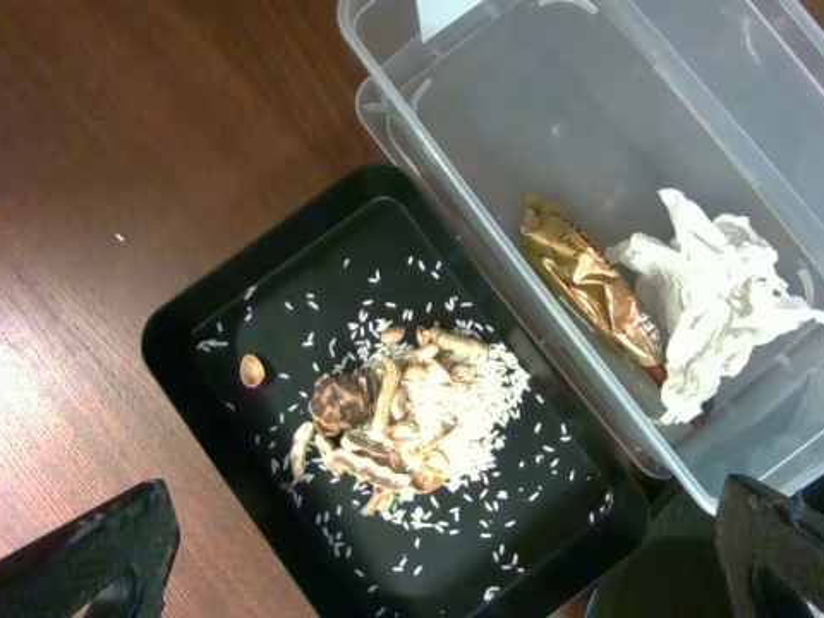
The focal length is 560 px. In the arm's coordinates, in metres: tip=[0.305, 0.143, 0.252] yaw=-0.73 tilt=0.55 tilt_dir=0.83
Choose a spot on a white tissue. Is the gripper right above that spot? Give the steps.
White tissue: at (711, 285)
Spot straight below the gripper: (448, 405)
Offset right in the picture ≈ 0.148 m
Offset up in the picture ≈ 0.070 m
Picture right, in the arm's axes = (cos(yaw), sin(yaw)) = (cos(-0.73), sin(-0.73)) = (0.745, -0.667)
Picture up, in the arm's axes = (-sin(yaw), cos(yaw)) = (0.667, 0.745)
Move = offset right × picture right + offset up × picture up = 0.148 × (0.745, -0.667) + 0.070 × (0.667, 0.745) = (0.157, -0.047) m
Goal = tip + move = (0.305, 0.143) + (0.157, -0.047) = (0.462, 0.096) m
Distance to move = √(0.157² + (-0.047)²) = 0.164 m
Lined up (within 0.02 m)? 0.164 ≥ 0.02, so no
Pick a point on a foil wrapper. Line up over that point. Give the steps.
Foil wrapper: at (574, 266)
Spot straight below the gripper: (448, 405)
Offset right in the picture ≈ 0.075 m
Offset up in the picture ≈ 0.084 m
Picture right, in the arm's axes = (cos(yaw), sin(yaw)) = (cos(-0.73), sin(-0.73)) = (0.745, -0.667)
Picture up, in the arm's axes = (-sin(yaw), cos(yaw)) = (0.667, 0.745)
Move = offset right × picture right + offset up × picture up = 0.075 × (0.745, -0.667) + 0.084 × (0.667, 0.745) = (0.112, 0.013) m
Goal = tip + move = (0.305, 0.143) + (0.112, 0.013) = (0.417, 0.156) m
Distance to move = √(0.112² + 0.013²) = 0.113 m
Already lined up (within 0.02 m)? 0.113 ≥ 0.02, so no
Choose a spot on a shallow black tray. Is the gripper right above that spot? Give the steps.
Shallow black tray: at (368, 225)
Spot straight below the gripper: (448, 405)
Offset right in the picture ≈ -0.052 m
Offset up in the picture ≈ 0.114 m
Picture right, in the arm's axes = (cos(yaw), sin(yaw)) = (cos(-0.73), sin(-0.73)) = (0.745, -0.667)
Picture up, in the arm's axes = (-sin(yaw), cos(yaw)) = (0.667, 0.745)
Move = offset right × picture right + offset up × picture up = -0.052 × (0.745, -0.667) + 0.114 × (0.667, 0.745) = (0.037, 0.120) m
Goal = tip + move = (0.305, 0.143) + (0.037, 0.120) = (0.342, 0.263) m
Distance to move = √(0.037² + 0.120²) = 0.126 m
Lined up (within 0.02 m)? 0.126 ≥ 0.02, so no
